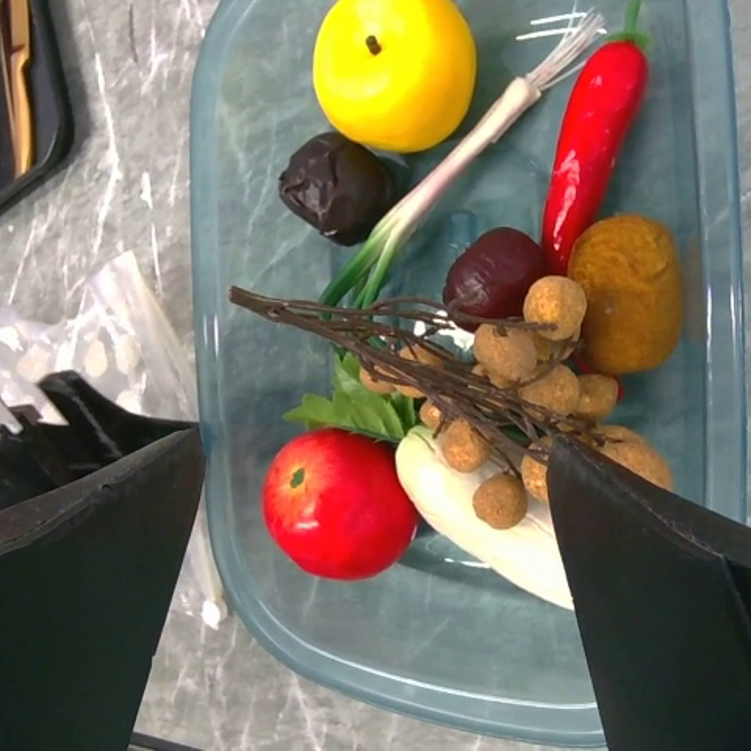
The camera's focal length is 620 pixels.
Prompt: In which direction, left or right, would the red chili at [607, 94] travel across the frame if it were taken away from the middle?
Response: Right.

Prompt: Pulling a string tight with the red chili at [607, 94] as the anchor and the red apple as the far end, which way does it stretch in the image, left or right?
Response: Left.

